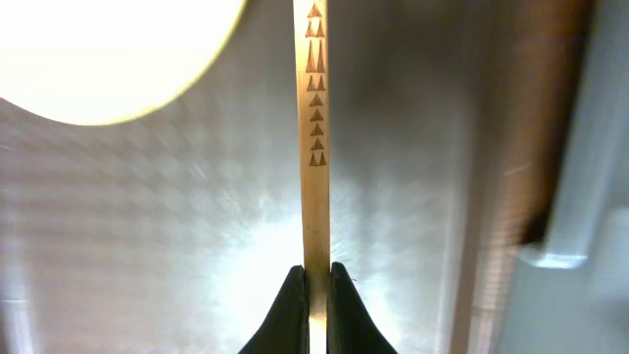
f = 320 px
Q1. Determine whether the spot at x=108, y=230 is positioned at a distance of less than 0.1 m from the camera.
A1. No.

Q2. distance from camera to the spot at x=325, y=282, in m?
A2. Around 0.084 m.

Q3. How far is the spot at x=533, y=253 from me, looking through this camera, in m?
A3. Around 0.164 m.

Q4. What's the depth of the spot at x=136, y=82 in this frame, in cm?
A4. Around 17.9 cm.

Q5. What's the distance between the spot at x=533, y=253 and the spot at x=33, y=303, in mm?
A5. Around 313 mm.

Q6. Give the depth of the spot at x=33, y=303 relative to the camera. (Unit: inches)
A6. Around 8.5 in.

